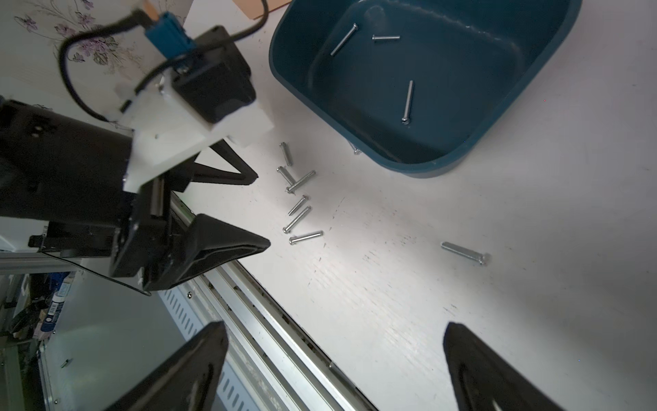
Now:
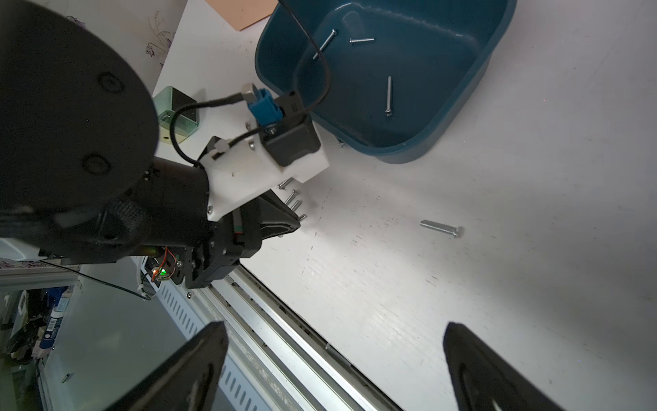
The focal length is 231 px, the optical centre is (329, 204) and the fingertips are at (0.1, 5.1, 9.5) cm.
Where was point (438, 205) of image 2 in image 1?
[463, 228]
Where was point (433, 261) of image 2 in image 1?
[453, 288]
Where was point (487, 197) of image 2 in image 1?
[520, 224]
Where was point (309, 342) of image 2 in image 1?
[312, 358]
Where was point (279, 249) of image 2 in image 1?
[285, 257]
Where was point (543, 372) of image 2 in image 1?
out of view
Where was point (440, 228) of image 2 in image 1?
[464, 253]
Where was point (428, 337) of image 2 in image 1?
[443, 370]
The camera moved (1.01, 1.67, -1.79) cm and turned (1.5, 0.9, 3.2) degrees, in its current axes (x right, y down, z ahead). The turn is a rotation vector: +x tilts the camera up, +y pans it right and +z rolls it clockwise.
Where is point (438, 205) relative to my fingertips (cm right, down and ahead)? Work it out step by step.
Match in image 1: (463, 228)
Lens distortion: small
Corrected for the turn = (463, 228) rotated by (-1.5, -0.9, -3.2) degrees = (460, 227)
Parallax in x = 460 - 438 = 22 px
Pixels from centre = 460 - 329 = 131 px
Depth = (focal length * move right - pixels from centre * move ahead) / parallax = (231 * 1.01 - 131 * (-1.79)) / 22 = (233.31 - (-234.49)) / 22 = 467.8 / 22 = 21.3 cm
Right of the camera = (x - centre x) * depth / focal length = (438 - 329) * 21.3 / 231 = 10.1 cm
Down from the camera = (y - centre y) * depth / focal length = (205 - 204) * 21.3 / 231 = 0.1 cm
From the fingertips = (right, down, depth) - fingertips = (10.1, 0.1, 21.3) - (0.1, 5.1, 9.5) = (10.0, -5.0, 11.8) cm
Would closing now pinch that exact spot? no
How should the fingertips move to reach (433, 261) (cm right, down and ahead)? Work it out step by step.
Match in image 1: (453, 288)
Lens distortion: small
Corrected for the turn = (453, 288) rotated by (-1.5, -0.9, -3.2) degrees = (454, 287)
Parallax in y = 287 - 261 = 26 px
Pixels from centre = 287 - 204 = 83 px
Depth = (focal length * move down - pixels from centre * move ahead) / parallax = (231 * 1.67 - 83 * (-1.79)) / 26 = (385.77 - (-148.57)) / 26 = 534.34 / 26 = 20.6 cm
Right of the camera ≈ 9.3 cm
Down from the camera ≈ 4.7 cm
From the fingertips = (right, down, depth) - fingertips = (9.3, 4.7, 20.6) - (0.1, 5.1, 9.5) = (9.2, -0.4, 11.1) cm
Would closing now pinch that exact spot? no
